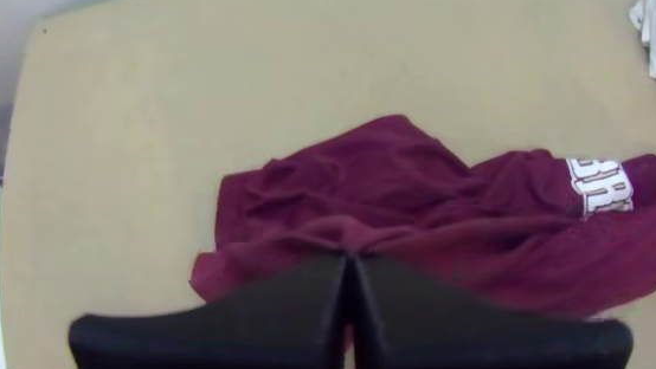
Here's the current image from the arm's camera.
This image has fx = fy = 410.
the depth at the point at (178, 295)? No need to be exact. Don't use digits.
Answer: thirty-four centimetres
Estimate the distance from the camera to the point at (95, 142). No need to be exact. Don't use digits.
Answer: thirty-nine centimetres
Is the point at (519, 174) or the point at (168, 27) the nearer one?
Answer: the point at (519, 174)
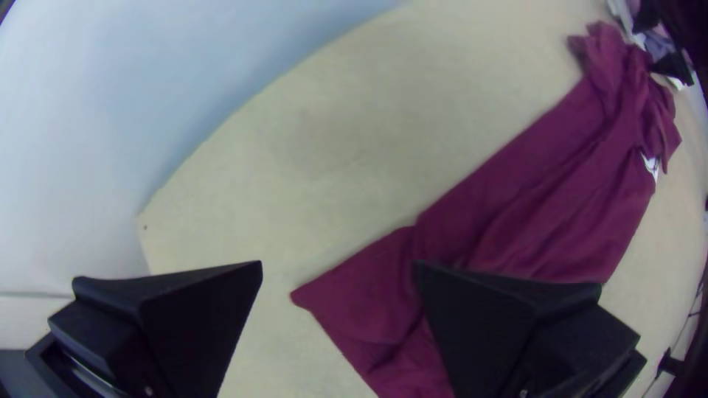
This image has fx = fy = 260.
the depth at the point at (540, 253)? No need to be exact. Don't use digits.
Answer: sixteen centimetres
Estimate the distance from the camera to the point at (552, 207). No need to be exact. Don't use digits.
Answer: sixteen centimetres
Is the point at (137, 253) or the point at (527, 94) the nearer one?
Answer: the point at (527, 94)
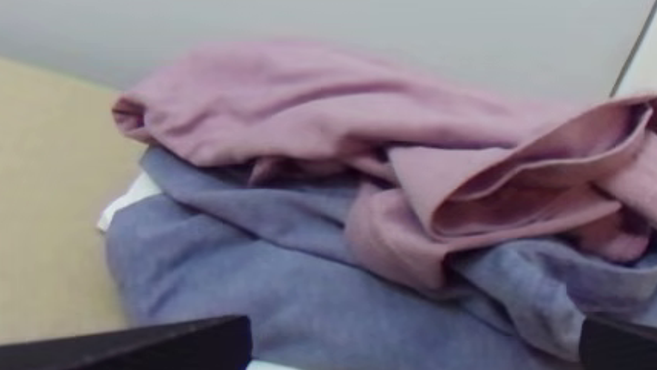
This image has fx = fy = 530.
the depth at the point at (254, 63)? No need to be exact. Don't use digits.
Answer: twenty-nine centimetres
Estimate the distance from the camera to the point at (0, 66). No need to be exact. Don't use digits.
Answer: forty-seven centimetres
Is the point at (427, 369) or the point at (283, 69) the nearer one?
Answer: the point at (427, 369)
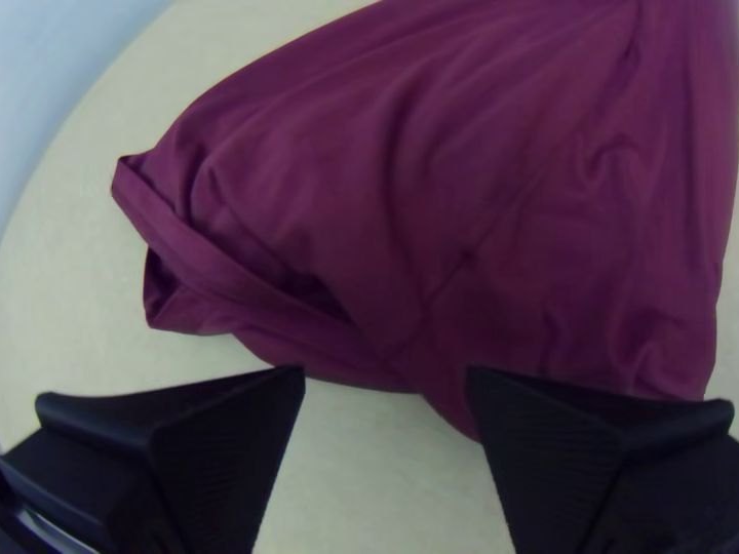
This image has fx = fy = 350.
the depth at the point at (398, 442)? No need to be exact. Don't use digits.
Answer: sixteen centimetres
Estimate the distance from the camera to the point at (288, 193). No need to be exact. Don't use digits.
Answer: seventeen centimetres
